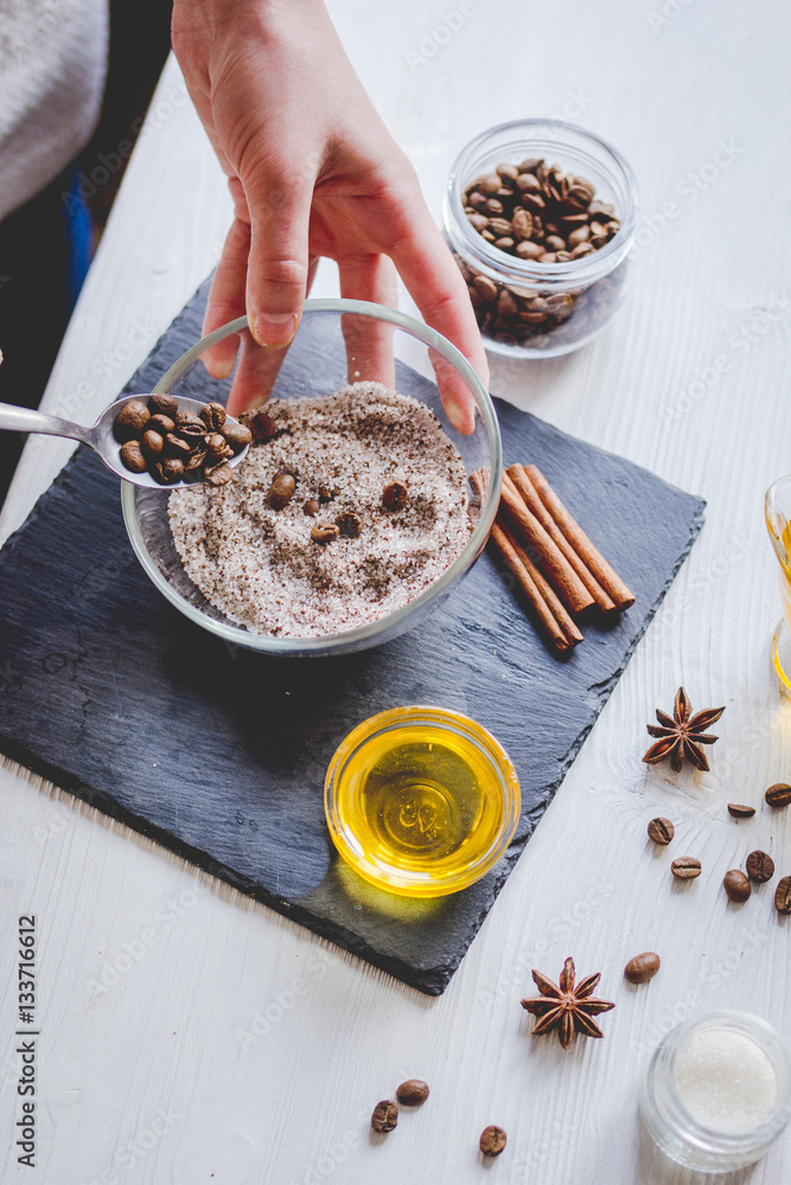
estimated width of the glass jar of coffee beans at (542, 234) - 76 millimetres.
the star anise at (566, 1005) measured width - 32 millimetres.
the glass bowl at (317, 373) width (real) - 145 millimetres.
the small glass bowl of oil at (421, 801) width, estimated - 73 millimetres.
